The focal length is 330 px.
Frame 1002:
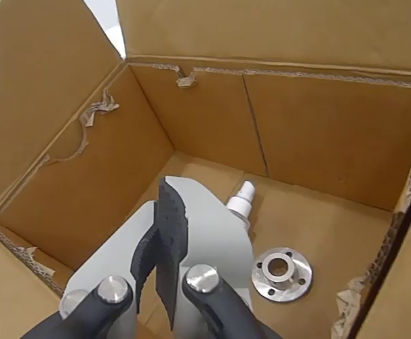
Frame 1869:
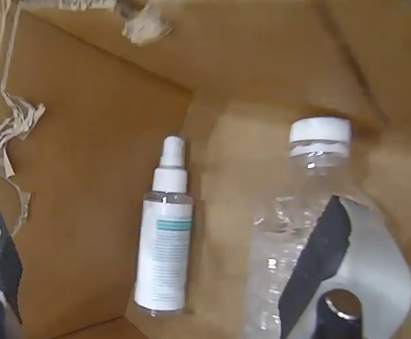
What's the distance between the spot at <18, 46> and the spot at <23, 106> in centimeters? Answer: 3.2 centimetres
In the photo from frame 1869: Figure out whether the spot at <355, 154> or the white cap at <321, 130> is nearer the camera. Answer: The white cap at <321, 130>
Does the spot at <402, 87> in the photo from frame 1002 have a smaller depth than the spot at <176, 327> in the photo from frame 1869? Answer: Yes
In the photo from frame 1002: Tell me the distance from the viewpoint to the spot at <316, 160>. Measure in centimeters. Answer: 32.4 centimetres
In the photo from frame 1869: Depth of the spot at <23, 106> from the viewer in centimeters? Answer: 17.5 centimetres
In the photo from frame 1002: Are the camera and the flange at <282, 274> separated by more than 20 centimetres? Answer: Yes
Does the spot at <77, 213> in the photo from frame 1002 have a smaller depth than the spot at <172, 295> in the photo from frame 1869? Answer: No
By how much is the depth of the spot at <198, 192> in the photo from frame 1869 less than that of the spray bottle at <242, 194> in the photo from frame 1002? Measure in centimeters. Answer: 10.5 centimetres
